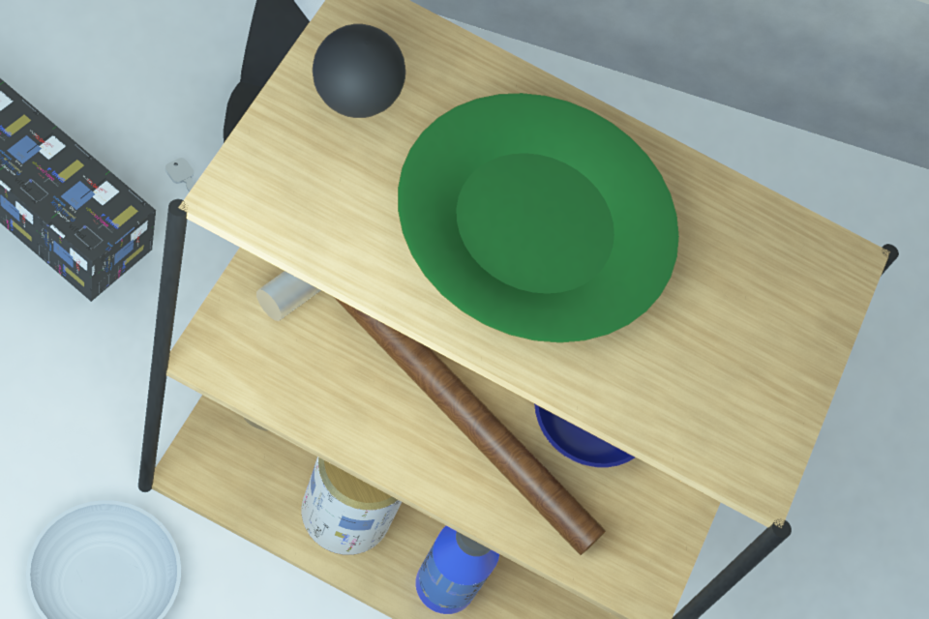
the hammer at (459, 412) depth value: 3.8 feet
the surface at (626, 235) distance from the key at (180, 172): 1.9 feet
closer to viewer the bottle at (454, 572) vs the plate at (538, 218): The plate
nearest pick (the surface at (535, 494), the key at (180, 172)): The surface at (535, 494)
camera range to the surface at (555, 67): 5.3 feet
the bottle at (454, 572) distance from the plate at (538, 218): 1.2 feet
